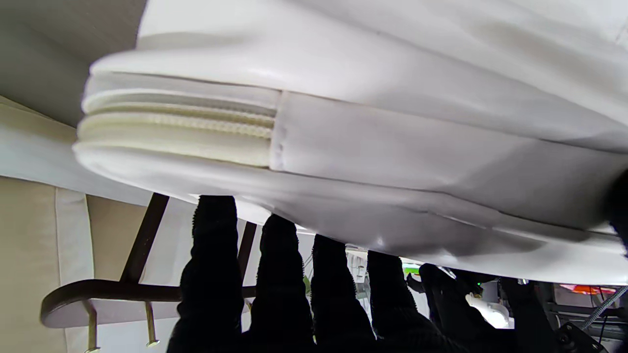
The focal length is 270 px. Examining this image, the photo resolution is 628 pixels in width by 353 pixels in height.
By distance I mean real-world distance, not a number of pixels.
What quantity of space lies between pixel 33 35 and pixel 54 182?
8.71 inches

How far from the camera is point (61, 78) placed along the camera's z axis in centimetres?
23.3

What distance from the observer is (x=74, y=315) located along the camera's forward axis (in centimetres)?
19.9

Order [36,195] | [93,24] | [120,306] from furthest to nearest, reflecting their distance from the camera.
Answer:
[36,195]
[120,306]
[93,24]

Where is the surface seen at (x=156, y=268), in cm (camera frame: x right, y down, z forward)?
(-16.7, 9.7, 27.1)

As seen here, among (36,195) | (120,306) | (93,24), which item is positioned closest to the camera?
(93,24)

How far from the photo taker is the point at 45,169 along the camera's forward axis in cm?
32.0

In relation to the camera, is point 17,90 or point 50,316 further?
point 17,90

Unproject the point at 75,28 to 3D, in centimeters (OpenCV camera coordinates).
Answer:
(-15.8, -9.4, 16.9)

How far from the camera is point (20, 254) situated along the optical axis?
28.9 centimetres

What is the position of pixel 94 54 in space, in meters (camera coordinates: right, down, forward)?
(-0.166, -0.088, 0.194)

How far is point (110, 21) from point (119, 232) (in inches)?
13.23

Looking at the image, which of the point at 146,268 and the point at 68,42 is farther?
the point at 146,268

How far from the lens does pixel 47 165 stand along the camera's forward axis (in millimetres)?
322

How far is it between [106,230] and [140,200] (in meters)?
0.07

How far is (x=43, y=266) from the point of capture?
0.30 meters

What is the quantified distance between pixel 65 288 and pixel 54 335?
19.1cm

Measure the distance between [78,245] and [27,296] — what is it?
0.07 m

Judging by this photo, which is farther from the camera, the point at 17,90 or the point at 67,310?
the point at 17,90

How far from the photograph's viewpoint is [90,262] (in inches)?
13.64

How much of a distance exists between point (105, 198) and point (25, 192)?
8.5cm

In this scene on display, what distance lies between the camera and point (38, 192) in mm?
312

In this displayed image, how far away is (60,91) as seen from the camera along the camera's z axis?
25.7cm
